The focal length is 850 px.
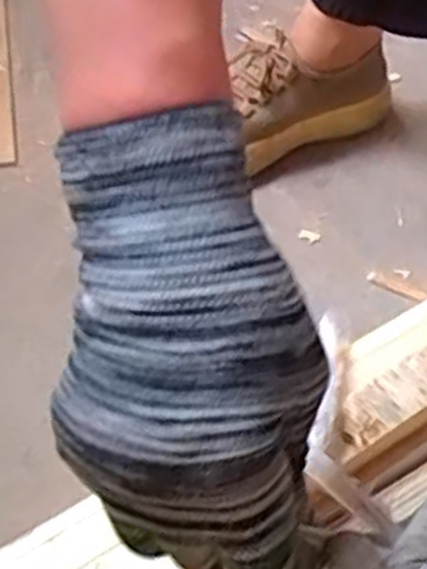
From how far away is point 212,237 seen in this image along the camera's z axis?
0.827ft

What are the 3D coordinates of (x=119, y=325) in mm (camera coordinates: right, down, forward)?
(-29, 13, 261)

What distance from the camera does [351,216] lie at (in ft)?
2.39

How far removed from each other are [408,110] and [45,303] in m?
0.41

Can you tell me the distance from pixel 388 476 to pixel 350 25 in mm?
436

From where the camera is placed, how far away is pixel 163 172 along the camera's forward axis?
0.826ft

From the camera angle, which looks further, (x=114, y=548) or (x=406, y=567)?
(x=114, y=548)

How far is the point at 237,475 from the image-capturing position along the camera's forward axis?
24.1cm

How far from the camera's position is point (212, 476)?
24.1cm

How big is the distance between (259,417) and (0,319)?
1.476ft

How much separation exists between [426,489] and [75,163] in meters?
0.25

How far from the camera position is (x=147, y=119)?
9.89 inches

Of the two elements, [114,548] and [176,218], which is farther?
[114,548]

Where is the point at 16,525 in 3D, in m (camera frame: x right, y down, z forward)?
(-0.128, 0.156, 0.552)

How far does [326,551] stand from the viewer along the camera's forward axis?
284 mm

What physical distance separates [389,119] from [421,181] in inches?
3.36

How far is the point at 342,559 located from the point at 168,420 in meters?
0.08

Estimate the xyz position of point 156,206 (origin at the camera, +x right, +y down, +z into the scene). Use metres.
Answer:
(-0.017, -0.023, 0.252)

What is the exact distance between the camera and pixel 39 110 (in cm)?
82.8

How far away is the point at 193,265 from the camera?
0.821 ft
